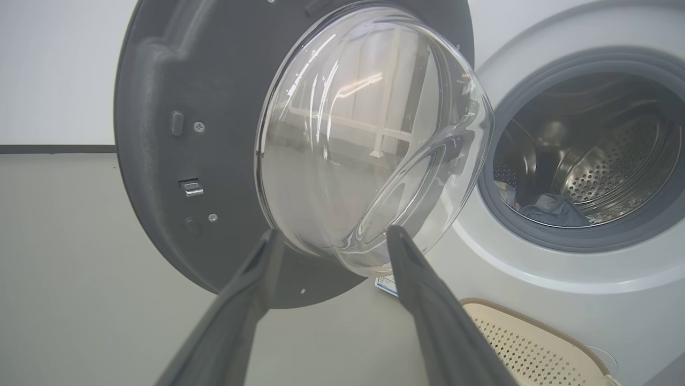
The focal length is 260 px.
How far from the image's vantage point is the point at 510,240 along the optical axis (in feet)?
1.65

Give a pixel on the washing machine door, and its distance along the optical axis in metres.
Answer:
(321, 139), 0.217 metres

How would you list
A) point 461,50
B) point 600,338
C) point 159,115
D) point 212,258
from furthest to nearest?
1. point 600,338
2. point 461,50
3. point 212,258
4. point 159,115

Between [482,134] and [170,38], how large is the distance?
313 mm

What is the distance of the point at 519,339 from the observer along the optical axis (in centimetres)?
52.4

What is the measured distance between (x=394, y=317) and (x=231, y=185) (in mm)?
590

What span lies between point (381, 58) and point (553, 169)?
66.7 centimetres

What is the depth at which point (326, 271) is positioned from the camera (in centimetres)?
35.7

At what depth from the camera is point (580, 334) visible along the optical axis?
47.8cm

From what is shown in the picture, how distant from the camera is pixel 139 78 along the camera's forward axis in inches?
5.74

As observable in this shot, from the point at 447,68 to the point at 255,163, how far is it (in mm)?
215

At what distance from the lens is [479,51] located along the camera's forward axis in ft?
1.31

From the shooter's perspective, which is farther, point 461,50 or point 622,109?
point 622,109

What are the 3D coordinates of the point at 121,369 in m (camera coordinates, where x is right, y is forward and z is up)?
(-0.434, 0.479, -0.351)

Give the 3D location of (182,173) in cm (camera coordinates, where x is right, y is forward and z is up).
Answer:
(-10.7, 17.1, 1.0)

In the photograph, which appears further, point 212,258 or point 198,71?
point 212,258

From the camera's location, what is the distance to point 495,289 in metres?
0.53

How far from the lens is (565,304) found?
47.5 centimetres
